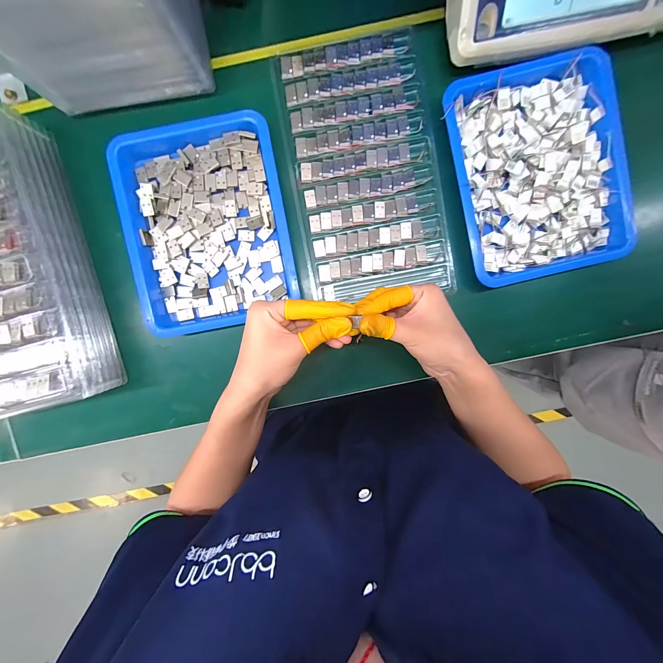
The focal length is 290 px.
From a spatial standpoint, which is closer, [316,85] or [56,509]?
[316,85]

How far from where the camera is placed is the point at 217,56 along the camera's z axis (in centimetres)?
31.2

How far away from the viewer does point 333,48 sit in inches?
12.29

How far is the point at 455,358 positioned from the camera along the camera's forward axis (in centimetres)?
25.2

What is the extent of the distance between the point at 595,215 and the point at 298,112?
34.5cm

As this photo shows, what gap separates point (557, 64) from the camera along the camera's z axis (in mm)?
295

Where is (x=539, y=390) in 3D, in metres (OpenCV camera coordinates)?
(0.465, 0.131, 0.643)

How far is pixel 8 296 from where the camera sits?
281mm

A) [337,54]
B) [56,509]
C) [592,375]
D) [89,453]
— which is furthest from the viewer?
[89,453]

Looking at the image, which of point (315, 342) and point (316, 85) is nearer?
point (315, 342)

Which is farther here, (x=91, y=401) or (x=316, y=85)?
(x=91, y=401)

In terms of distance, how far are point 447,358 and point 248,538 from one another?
208 millimetres

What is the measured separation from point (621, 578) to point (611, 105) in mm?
419

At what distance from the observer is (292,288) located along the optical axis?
1.038 ft

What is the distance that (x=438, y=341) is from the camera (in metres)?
0.25

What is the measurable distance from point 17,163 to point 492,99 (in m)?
0.48

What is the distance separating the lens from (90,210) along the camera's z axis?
1.110 ft

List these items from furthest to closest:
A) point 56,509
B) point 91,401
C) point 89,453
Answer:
point 89,453
point 56,509
point 91,401

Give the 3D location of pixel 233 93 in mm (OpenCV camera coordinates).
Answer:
(-111, -269, 324)

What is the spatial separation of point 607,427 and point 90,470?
2.77 meters

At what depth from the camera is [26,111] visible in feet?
0.99

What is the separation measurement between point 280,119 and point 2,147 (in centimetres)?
26.7

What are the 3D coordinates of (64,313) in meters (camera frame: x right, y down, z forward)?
(-0.268, -0.018, 0.288)
